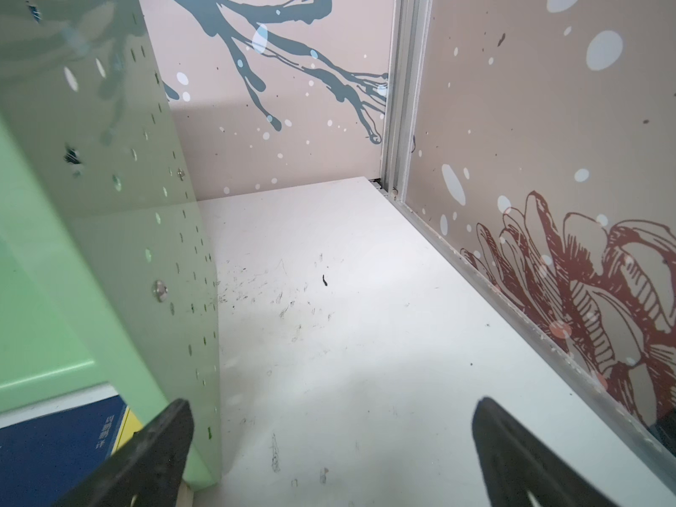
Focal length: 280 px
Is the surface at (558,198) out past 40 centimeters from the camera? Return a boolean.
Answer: False
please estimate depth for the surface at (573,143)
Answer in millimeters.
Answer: 242
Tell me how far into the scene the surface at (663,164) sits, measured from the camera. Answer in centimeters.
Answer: 19.4
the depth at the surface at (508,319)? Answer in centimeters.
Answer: 27.1
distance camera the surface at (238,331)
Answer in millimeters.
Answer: 255
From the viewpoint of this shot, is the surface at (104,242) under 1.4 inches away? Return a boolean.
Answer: False
